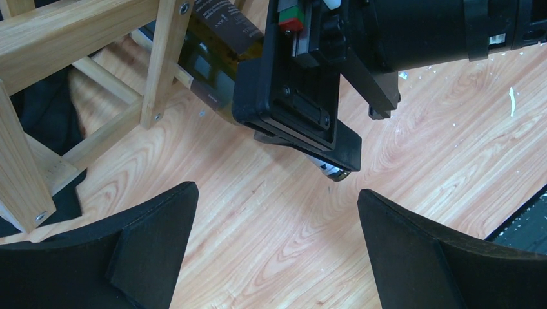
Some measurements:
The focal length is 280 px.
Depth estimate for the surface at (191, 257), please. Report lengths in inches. Looks like 13.3 in.
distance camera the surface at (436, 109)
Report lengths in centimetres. Looks like 32.4 cm.
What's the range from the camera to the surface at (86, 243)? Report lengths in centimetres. It's about 6.8 cm away.
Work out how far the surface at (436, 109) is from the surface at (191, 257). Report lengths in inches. My estimate is 13.5 in.
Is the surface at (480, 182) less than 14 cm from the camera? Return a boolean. false
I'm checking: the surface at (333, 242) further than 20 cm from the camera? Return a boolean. true
